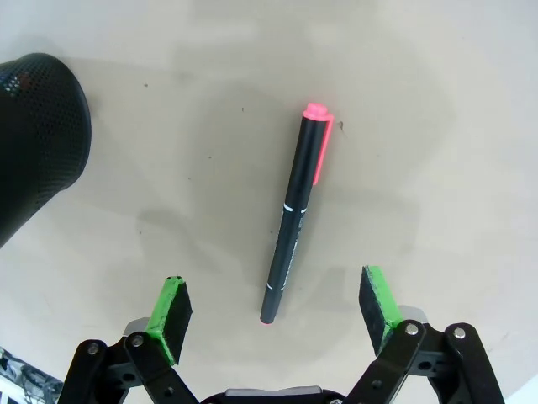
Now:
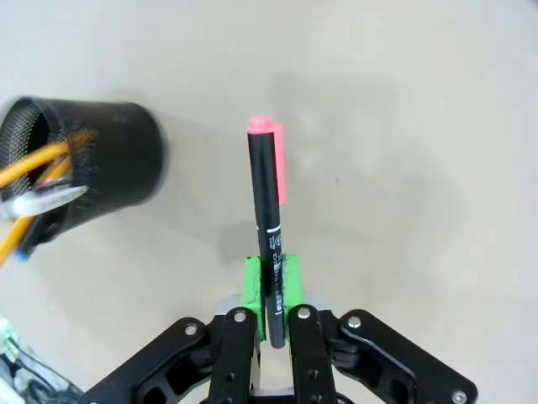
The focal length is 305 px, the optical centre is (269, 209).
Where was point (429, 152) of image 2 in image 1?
[462, 86]
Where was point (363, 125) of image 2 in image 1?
[376, 45]
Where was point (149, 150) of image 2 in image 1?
[56, 118]
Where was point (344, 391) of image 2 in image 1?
[349, 360]
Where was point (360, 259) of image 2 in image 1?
[370, 226]
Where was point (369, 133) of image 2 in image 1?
[384, 56]
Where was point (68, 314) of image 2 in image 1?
[30, 316]
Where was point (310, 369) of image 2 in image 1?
on the gripper
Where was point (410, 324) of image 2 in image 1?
[425, 289]
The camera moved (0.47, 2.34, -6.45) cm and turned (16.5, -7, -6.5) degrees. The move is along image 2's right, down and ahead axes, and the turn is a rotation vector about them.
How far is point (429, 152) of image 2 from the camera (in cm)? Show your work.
Match in image 1: (462, 86)
Lens distortion: too large to triangulate
Depth ≈ 17.6 cm
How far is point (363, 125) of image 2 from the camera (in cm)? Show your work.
Match in image 1: (376, 45)
Lens distortion: too large to triangulate
Depth ≈ 18.0 cm
